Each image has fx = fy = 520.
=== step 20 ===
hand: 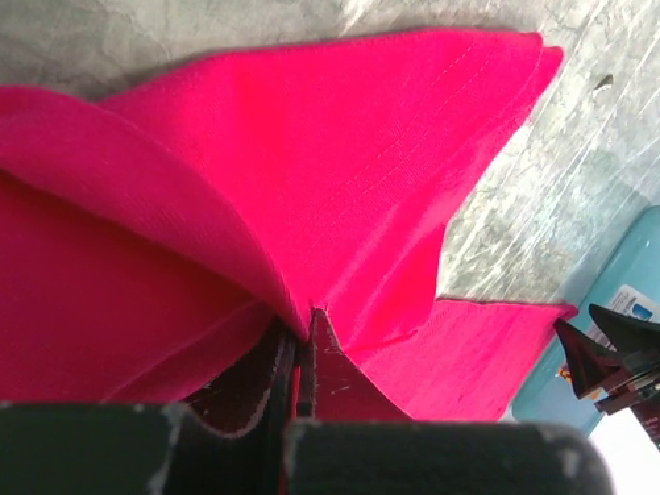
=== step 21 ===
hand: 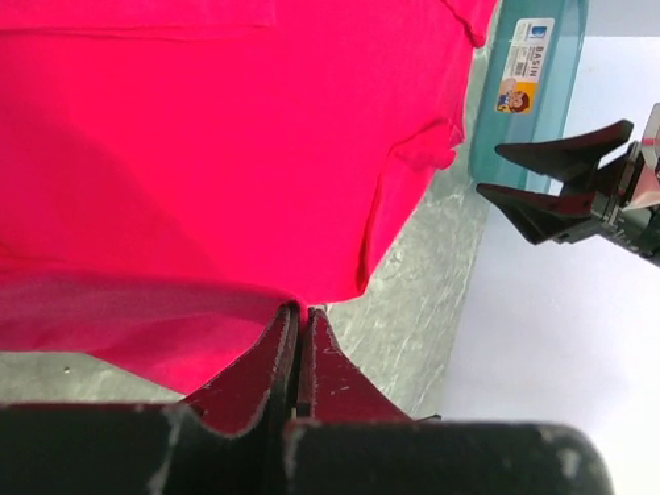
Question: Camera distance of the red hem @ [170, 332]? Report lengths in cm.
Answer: About 26.1 centimeters

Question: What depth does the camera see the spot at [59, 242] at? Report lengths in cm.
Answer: About 21.5 centimeters

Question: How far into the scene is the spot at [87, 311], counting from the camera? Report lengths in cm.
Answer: About 22.6 centimeters

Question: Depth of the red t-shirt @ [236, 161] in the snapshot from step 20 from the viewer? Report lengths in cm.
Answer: About 10.9 centimeters

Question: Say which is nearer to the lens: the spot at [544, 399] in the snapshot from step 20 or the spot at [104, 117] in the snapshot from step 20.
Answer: The spot at [104, 117] in the snapshot from step 20

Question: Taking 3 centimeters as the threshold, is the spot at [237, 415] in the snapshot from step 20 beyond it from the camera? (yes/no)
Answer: Yes

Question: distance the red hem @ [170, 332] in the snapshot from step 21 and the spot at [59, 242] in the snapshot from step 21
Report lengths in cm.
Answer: About 7.3 centimeters

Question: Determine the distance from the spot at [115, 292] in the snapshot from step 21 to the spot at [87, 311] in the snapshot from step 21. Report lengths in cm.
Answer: About 1.4 centimeters

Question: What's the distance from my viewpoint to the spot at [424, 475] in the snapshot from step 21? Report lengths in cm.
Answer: About 3.1 centimeters

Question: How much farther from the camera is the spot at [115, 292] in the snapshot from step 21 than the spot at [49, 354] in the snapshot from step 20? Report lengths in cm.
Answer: 13.6 centimeters

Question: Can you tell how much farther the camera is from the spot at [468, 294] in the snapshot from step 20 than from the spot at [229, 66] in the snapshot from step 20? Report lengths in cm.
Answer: About 18.2 centimeters

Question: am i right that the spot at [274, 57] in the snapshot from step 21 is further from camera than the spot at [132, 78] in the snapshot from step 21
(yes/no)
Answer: Yes

